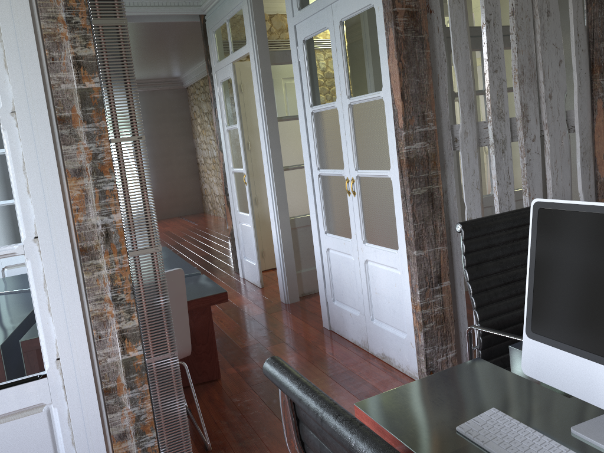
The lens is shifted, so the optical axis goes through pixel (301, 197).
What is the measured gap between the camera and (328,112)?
3.38 m

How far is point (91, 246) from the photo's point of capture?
1797 millimetres

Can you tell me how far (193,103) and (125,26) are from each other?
969 cm

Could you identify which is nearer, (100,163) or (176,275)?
(100,163)

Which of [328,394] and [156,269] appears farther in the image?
[328,394]

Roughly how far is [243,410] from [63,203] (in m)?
1.62

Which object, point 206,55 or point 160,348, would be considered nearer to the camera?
point 160,348

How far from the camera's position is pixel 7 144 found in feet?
5.58

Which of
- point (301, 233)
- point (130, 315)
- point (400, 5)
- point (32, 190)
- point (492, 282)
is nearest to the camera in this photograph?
point (32, 190)

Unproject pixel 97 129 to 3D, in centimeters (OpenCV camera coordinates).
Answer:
(-70, -23, 179)

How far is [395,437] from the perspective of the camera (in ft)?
3.85

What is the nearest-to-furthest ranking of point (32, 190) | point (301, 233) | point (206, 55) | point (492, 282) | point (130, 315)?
point (32, 190), point (130, 315), point (492, 282), point (301, 233), point (206, 55)

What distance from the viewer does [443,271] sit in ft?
7.70

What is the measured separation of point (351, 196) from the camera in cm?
325

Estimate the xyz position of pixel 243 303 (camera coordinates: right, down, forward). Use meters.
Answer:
(-0.53, 0.96, 4.72)

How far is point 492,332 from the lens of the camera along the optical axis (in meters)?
1.83

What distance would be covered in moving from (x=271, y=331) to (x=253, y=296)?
97 centimetres

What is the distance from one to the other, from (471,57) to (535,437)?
1.79m

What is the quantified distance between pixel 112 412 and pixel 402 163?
1.49 meters

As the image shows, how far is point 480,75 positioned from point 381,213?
690 centimetres

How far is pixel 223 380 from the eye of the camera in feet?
10.5

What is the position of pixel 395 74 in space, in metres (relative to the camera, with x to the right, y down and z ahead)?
(0.39, -0.52, 2.21)

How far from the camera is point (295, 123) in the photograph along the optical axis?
15.1ft
